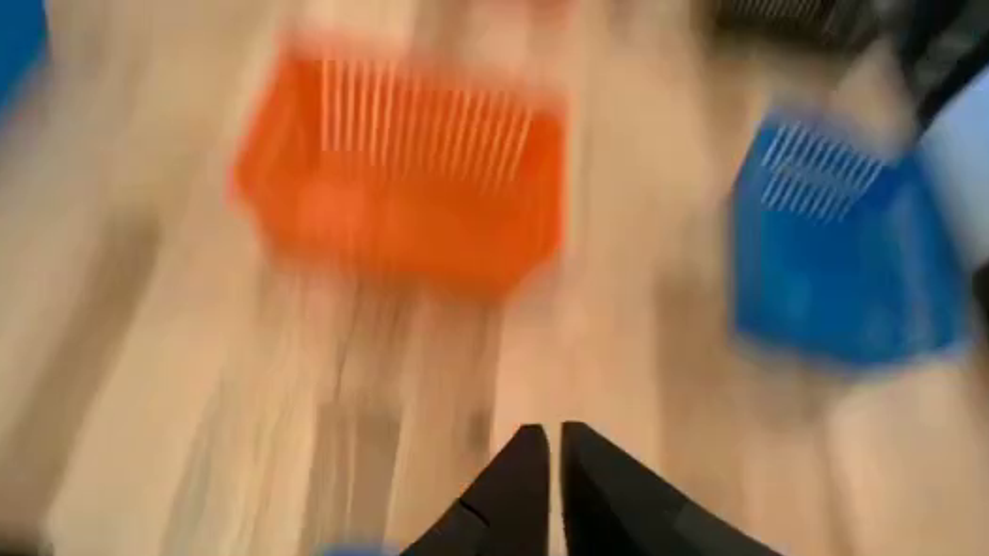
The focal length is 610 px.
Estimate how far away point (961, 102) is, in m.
0.759
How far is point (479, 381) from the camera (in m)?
0.310
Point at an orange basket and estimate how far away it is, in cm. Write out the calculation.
Pixel: (400, 172)
Opposite edges: (383, 273), (425, 66)
Size in pixels = sqrt((425 - 383)^2 + (273 - 66)^2) = 211 px
Physical size: about 11.5 cm
Depth = focal length * physical size / size in pixels = 610 * 11.5 / 211 = 33.2 cm
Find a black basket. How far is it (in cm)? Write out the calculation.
Pixel: (814, 29)
Opposite edges: (718, 26), (876, 26)
Size in pixels = 876 - 718 = 158 px
Physical size: about 12.5 cm
Depth = focal length * physical size / size in pixels = 610 * 12.5 / 158 = 48.3 cm
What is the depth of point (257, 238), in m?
0.321
